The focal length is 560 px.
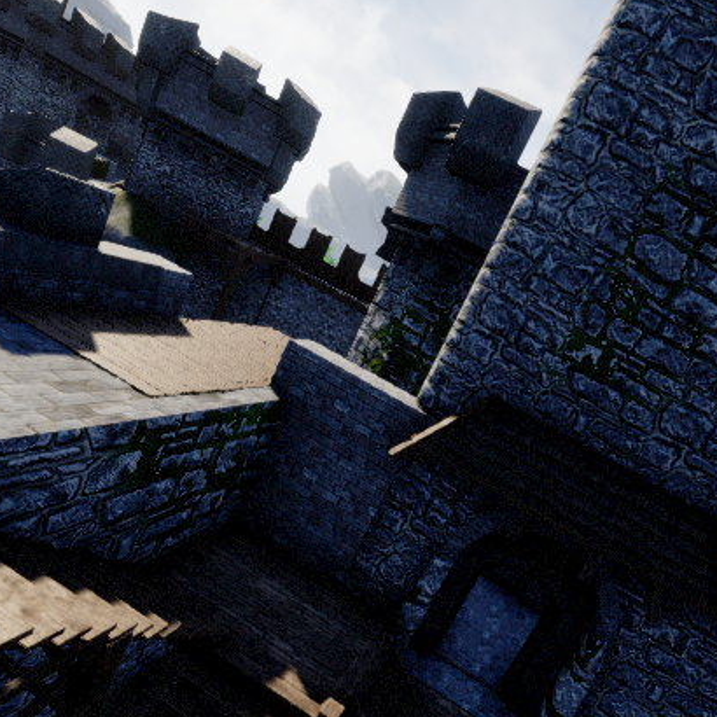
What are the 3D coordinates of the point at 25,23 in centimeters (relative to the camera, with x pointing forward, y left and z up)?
(3764, 1848, 1853)

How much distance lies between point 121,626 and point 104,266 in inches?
274

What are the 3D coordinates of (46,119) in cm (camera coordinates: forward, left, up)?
(2745, 1297, 981)

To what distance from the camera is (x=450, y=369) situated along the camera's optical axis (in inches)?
395

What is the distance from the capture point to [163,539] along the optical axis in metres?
9.20

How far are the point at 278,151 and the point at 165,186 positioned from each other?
5.08m

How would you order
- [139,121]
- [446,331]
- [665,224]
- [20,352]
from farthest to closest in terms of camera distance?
[139,121] > [446,331] > [665,224] > [20,352]

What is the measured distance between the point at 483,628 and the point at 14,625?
37.1ft

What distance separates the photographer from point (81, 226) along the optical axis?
33.8ft

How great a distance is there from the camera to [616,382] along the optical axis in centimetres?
894

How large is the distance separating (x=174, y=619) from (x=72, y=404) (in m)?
2.80

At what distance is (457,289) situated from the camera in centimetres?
1487

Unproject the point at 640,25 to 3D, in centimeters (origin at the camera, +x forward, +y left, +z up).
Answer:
(893, -440, 506)

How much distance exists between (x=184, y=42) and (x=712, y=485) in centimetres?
2494

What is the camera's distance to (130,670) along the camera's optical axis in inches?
408

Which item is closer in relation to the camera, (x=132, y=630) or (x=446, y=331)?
(x=132, y=630)

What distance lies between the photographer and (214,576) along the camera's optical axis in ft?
31.1

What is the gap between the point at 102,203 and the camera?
10479 millimetres

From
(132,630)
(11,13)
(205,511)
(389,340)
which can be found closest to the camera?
(132,630)

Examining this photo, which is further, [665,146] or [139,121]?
[139,121]

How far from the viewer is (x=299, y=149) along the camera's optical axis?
26.5m

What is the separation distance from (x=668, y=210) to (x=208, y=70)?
21.5 m

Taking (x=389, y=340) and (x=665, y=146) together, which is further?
(x=389, y=340)
